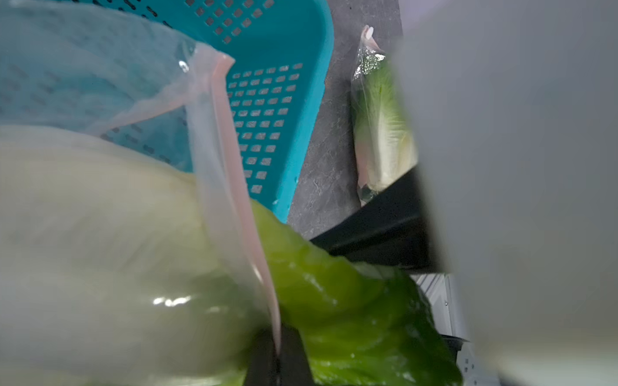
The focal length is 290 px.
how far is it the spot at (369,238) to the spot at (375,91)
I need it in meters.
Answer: 0.354 meters
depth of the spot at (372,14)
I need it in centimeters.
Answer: 53.1 centimeters
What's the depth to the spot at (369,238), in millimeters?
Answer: 109 millimeters
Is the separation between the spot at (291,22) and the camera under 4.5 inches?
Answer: nope
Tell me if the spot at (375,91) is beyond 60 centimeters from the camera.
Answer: nope
